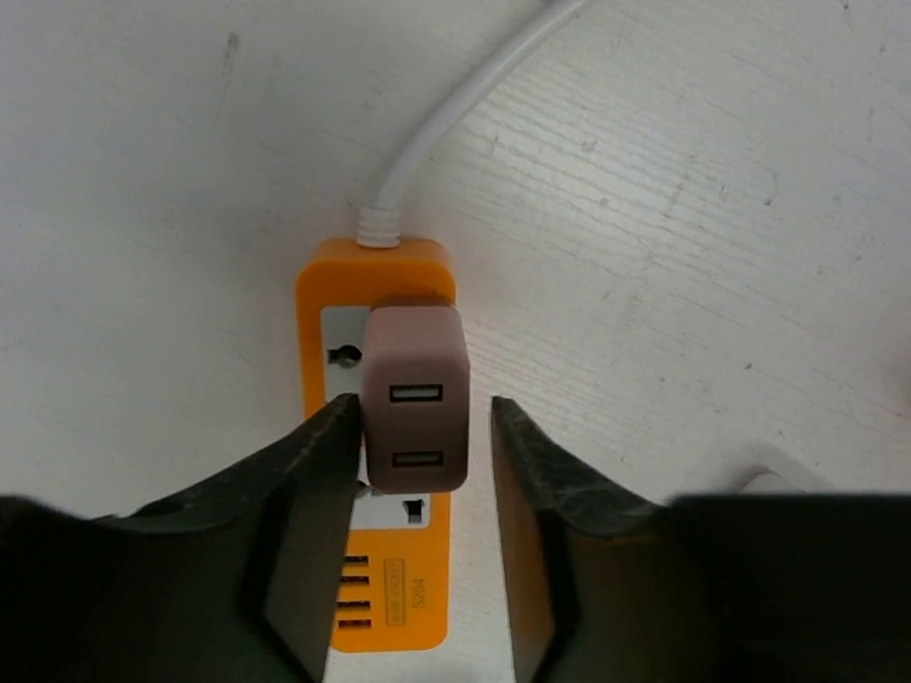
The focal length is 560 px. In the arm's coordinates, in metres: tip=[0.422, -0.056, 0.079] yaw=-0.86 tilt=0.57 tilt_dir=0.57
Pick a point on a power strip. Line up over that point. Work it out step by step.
Power strip: pixel (393, 591)
Spot straight below the gripper: (424, 409)
Gap right in the picture ≈ -0.012 m
Gap up in the picture ≈ -0.091 m
Picture right, in the arm's axes = (cos(yaw), sin(yaw)) = (cos(-0.86), sin(-0.86)) = (0.652, -0.758)
Picture up, in the arm's axes = (-sin(yaw), cos(yaw)) = (0.758, 0.652)
Move = gap right × picture right + gap up × picture up = -0.012 × (0.652, -0.758) + (-0.091) × (0.758, 0.652) = (-0.077, -0.050) m
New position = tip + move = (0.422, -0.056) + (-0.077, -0.050) = (0.345, -0.106) m
Length of the move = √((-0.077)² + (-0.050)²) = 0.092 m
Already lined up (within 0.02 m)? 0.092 ≥ 0.02, so no
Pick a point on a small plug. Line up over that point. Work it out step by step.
Small plug: pixel (416, 384)
Spot straight below the gripper: (424, 409)
Gap right in the picture ≈ -0.002 m
Gap up in the picture ≈ 0.011 m
Picture right, in the arm's axes = (cos(yaw), sin(yaw)) = (cos(-0.86), sin(-0.86)) = (0.652, -0.758)
Picture up, in the arm's axes = (-sin(yaw), cos(yaw)) = (0.758, 0.652)
Move = gap right × picture right + gap up × picture up = -0.002 × (0.652, -0.758) + 0.011 × (0.758, 0.652) = (0.007, 0.009) m
New position = tip + move = (0.422, -0.056) + (0.007, 0.009) = (0.429, -0.047) m
Length of the move = √(0.007² + 0.009²) = 0.011 m
Already lined up (within 0.02 m)? 0.011 < 0.02, so yes
